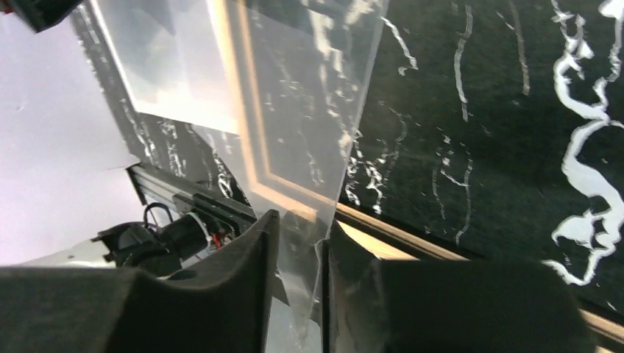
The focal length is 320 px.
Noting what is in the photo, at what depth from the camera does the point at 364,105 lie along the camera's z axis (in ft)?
0.678

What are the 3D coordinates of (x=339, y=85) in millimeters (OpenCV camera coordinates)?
(18, -63, 214)

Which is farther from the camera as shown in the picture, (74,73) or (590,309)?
(74,73)

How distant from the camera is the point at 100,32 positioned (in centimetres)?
47.1

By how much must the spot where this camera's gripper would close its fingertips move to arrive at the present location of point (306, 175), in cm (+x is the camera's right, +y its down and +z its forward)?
(0.3, -2.2, 13.0)

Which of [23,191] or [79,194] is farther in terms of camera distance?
[79,194]

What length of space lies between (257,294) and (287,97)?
0.184 m

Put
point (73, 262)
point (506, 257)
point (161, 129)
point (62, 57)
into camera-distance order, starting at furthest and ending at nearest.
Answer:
point (62, 57), point (161, 129), point (73, 262), point (506, 257)

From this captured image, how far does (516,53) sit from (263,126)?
203mm

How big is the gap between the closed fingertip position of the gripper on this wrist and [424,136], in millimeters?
94

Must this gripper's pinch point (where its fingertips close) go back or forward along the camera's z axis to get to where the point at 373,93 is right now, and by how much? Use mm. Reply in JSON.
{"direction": "forward", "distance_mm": 49}

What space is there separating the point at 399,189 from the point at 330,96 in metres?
0.080

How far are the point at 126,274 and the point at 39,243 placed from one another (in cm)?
78.8

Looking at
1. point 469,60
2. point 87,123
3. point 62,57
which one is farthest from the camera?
point 87,123

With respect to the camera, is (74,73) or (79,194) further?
(79,194)

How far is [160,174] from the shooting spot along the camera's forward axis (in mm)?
577

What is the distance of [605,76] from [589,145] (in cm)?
2.9

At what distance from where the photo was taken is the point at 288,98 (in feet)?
0.832

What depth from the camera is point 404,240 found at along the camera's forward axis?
0.226 m

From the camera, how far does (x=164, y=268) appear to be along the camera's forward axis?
0.441 m

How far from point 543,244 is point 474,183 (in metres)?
0.046

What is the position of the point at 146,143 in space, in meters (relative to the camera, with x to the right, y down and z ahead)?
(-0.287, -0.063, 0.549)

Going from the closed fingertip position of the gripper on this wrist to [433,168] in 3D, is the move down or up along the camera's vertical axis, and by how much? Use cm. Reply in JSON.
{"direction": "up", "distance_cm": 2.5}

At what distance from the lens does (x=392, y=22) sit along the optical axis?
0.563 feet

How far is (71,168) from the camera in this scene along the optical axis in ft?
2.059

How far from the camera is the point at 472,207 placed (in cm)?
18.6

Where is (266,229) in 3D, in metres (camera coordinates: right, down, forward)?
(-0.017, 0.018, 0.118)
